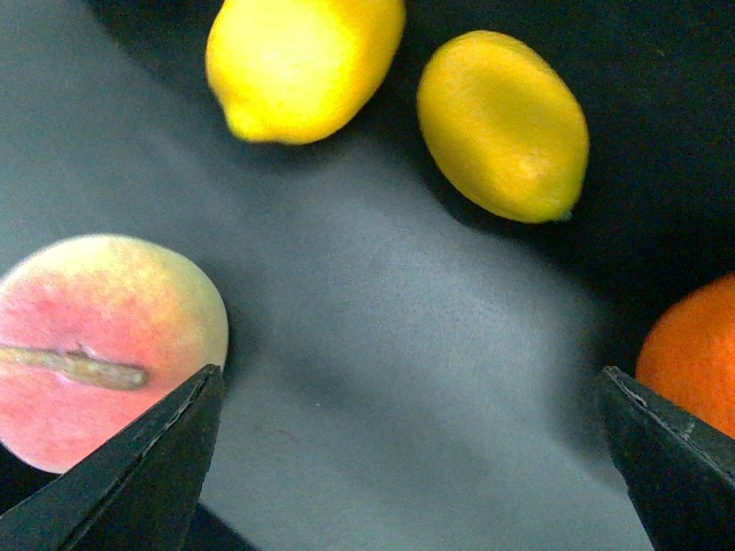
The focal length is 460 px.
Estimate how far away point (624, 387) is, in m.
0.090
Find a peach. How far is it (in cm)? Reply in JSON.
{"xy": [113, 318], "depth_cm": 13.7}
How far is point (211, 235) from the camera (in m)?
0.191
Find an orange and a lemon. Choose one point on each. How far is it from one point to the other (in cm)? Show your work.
Orange: at (687, 355), depth ≈ 14.6 cm
Lemon: at (503, 126), depth ≈ 16.3 cm
Offset across the image ≈ 9.6 cm
Depth offset = 16.3 − 14.6 = 1.7 cm
Straight-line distance = √(offset across the image² + depth offset²) = √(9.6² + 1.7²) = 9.7 cm
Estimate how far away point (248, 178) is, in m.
0.195
